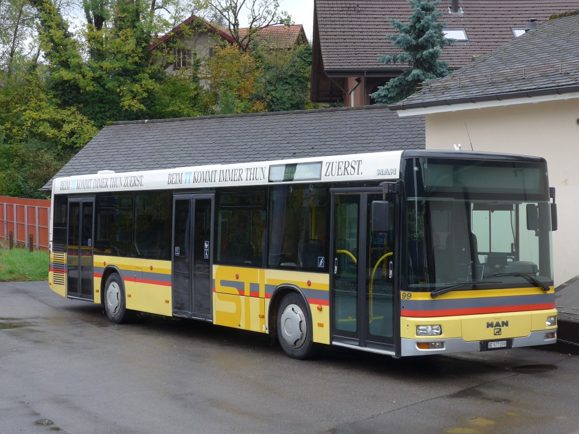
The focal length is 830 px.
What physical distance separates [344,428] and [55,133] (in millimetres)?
41290

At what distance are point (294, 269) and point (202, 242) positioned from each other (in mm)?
2527

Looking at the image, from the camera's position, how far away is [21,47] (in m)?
55.0

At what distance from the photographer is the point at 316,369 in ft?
35.6

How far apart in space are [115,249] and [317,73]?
23963mm

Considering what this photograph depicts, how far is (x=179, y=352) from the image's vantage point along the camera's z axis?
40.9 ft

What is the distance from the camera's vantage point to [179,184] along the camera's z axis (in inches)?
560

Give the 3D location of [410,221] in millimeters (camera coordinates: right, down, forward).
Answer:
(1404, 50, 9646)

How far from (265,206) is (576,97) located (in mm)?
6098

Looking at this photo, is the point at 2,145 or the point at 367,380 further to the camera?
the point at 2,145

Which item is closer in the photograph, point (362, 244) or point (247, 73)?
point (362, 244)

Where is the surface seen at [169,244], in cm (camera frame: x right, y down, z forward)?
(-204, 47, 1426)

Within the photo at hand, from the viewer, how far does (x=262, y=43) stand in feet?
175

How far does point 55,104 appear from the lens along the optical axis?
1862 inches

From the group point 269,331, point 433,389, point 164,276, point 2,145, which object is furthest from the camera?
point 2,145

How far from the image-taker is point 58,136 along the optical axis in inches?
1824

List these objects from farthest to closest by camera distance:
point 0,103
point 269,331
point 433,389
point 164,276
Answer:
1. point 0,103
2. point 164,276
3. point 269,331
4. point 433,389

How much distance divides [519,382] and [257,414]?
3.37 m

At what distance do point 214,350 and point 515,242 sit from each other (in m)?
4.93

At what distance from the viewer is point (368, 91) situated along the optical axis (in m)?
34.1

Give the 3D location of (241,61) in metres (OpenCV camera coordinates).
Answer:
(-2.82, -9.21, 49.44)

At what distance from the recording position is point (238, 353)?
12291 mm

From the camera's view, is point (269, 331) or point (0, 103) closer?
point (269, 331)
